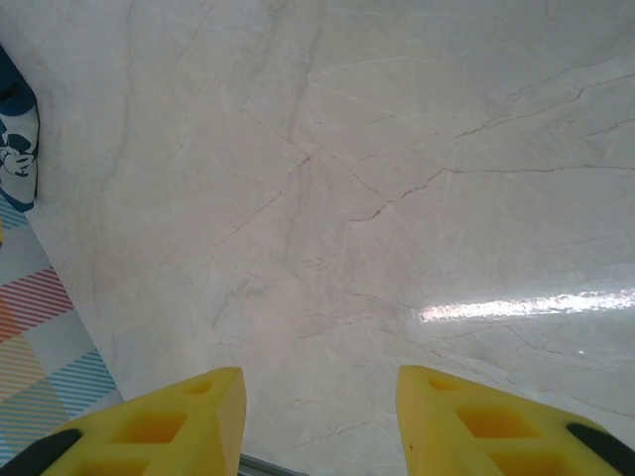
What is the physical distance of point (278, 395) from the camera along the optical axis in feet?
1.182

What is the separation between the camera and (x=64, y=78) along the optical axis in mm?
386

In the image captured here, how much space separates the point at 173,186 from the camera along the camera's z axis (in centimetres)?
33.8

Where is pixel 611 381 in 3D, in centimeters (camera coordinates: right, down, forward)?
(13.6, 6.5, 17.6)

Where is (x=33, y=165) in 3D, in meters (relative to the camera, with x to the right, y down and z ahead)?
(-0.371, -0.099, 0.513)

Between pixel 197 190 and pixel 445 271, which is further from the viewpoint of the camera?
pixel 197 190

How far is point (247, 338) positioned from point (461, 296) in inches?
8.39

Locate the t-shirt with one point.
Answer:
[14, 134]

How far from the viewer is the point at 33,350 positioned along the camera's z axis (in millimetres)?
670

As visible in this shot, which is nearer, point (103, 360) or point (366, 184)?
point (366, 184)

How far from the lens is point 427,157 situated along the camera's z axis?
0.190 meters

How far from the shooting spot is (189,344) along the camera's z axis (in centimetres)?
44.1

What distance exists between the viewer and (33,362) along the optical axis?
2.187 ft

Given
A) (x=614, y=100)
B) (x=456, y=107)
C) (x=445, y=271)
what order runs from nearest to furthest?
(x=614, y=100), (x=456, y=107), (x=445, y=271)

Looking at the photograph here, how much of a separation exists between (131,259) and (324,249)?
11.54 inches

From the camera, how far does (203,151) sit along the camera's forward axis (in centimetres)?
29.4

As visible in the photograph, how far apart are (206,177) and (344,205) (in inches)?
5.02

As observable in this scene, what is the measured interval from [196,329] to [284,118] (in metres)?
0.268
